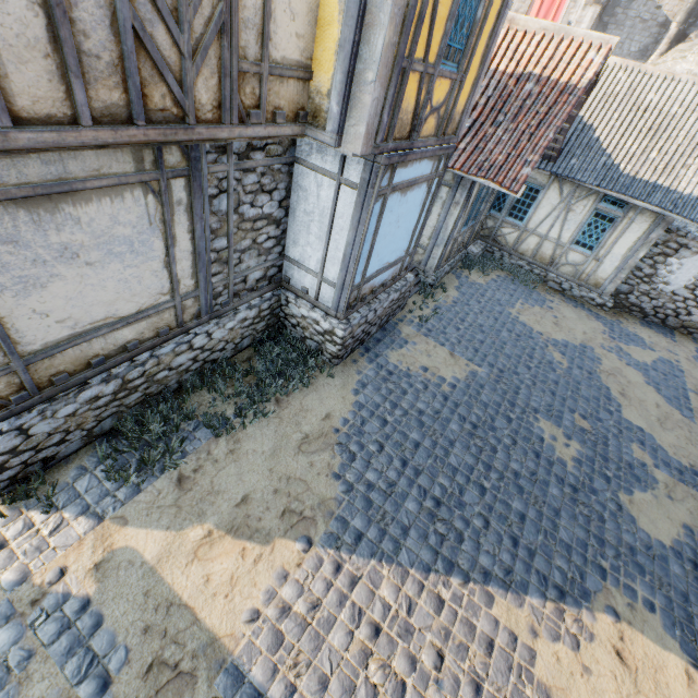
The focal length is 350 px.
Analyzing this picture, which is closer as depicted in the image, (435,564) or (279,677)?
(279,677)

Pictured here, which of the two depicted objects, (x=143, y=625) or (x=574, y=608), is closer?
(x=143, y=625)

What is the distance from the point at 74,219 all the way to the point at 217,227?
73.8 inches

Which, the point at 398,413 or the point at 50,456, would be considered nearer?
the point at 50,456

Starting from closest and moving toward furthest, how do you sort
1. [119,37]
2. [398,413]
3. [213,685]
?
[119,37], [213,685], [398,413]

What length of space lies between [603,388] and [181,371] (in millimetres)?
9828

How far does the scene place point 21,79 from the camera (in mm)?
2395

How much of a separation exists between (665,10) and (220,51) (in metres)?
48.6

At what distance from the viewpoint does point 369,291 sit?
24.4ft

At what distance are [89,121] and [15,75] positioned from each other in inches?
18.4

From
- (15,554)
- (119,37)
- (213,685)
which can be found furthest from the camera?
(15,554)

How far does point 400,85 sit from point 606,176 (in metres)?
9.70

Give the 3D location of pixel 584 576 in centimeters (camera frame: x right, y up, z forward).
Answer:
(353, -341, 524)

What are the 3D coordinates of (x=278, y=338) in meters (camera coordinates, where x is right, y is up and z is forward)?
(-1.51, 0.22, 7.47)

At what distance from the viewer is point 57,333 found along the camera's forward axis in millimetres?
4074

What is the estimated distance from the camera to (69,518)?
171 inches

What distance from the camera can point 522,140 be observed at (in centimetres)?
822

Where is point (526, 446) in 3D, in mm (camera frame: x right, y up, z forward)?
(3499, -1927, 6891)

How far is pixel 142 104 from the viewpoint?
3027 millimetres

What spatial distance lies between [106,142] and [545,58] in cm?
990

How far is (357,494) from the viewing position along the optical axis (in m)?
5.40

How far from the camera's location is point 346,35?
3.95 meters

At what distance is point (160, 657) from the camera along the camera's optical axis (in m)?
3.63
